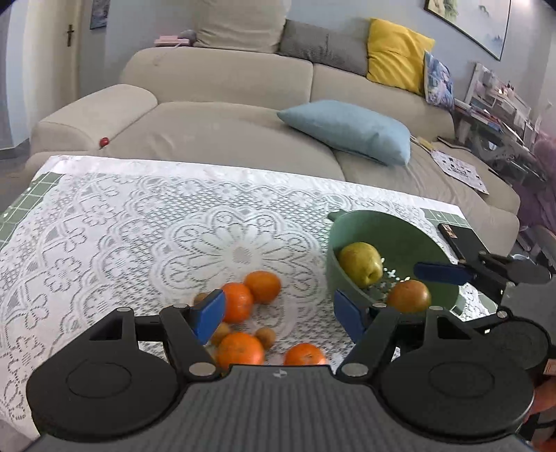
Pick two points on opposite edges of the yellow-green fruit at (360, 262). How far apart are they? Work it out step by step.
True span ≈ 6.5 cm
Edges: (349, 243), (374, 283)
Span in pixels = sqrt((374 - 349)^2 + (283 - 243)^2) = 47 px
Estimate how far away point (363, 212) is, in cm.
37.1
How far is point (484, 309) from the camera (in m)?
0.362
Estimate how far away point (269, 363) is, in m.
0.254
